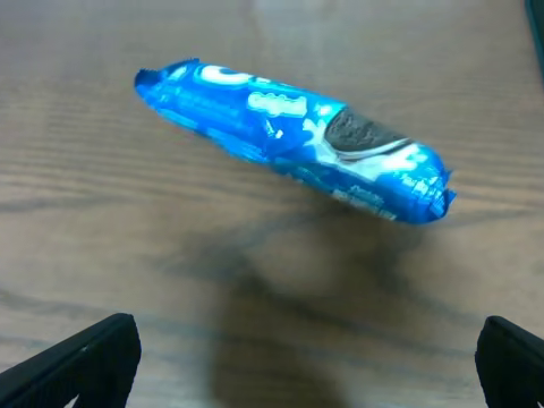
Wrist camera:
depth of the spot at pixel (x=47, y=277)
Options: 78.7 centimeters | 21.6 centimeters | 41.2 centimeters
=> 21.6 centimeters
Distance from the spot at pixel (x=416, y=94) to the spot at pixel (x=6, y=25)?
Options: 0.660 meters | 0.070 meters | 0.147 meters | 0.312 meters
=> 0.312 meters
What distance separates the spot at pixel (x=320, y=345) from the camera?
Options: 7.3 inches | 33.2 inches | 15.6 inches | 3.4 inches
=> 7.3 inches
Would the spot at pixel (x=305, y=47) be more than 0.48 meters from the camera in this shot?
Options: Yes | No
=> No
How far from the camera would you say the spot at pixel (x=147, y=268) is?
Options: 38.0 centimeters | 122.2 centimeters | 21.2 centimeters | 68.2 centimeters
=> 21.2 centimeters
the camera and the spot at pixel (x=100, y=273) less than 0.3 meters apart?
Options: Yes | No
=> Yes
